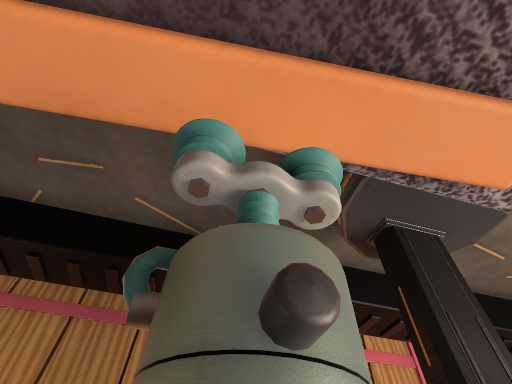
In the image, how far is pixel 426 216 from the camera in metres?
0.968

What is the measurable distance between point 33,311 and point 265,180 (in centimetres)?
162.3

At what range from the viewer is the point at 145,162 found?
3.836 ft

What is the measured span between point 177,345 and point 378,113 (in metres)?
0.168

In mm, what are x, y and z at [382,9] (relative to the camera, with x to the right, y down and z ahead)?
(67, -97, 151)

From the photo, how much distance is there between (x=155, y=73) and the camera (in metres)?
0.161

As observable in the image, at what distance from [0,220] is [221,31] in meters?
1.432

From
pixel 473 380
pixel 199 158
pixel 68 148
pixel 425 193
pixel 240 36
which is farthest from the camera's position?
pixel 68 148

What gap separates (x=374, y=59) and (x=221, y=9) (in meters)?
0.092

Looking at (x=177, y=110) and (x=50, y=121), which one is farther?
(x=50, y=121)

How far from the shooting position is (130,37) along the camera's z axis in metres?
0.149

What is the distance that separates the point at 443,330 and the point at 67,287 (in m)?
1.545

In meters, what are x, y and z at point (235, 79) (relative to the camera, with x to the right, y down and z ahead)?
(-0.012, -0.064, 0.162)

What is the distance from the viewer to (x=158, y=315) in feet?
0.202

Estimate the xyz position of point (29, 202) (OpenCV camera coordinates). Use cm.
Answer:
(-99.6, 4.6, 124.9)

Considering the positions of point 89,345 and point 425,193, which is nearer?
point 425,193

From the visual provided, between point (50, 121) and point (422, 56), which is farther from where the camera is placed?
point (50, 121)

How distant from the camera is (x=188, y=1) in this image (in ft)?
0.498

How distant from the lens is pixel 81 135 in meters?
1.097

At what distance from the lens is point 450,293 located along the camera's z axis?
2.637 feet

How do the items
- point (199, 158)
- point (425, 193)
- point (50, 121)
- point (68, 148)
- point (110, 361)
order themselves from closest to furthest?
point (199, 158) < point (425, 193) < point (50, 121) < point (68, 148) < point (110, 361)

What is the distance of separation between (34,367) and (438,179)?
1.537 meters

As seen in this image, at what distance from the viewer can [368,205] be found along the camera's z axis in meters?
0.944
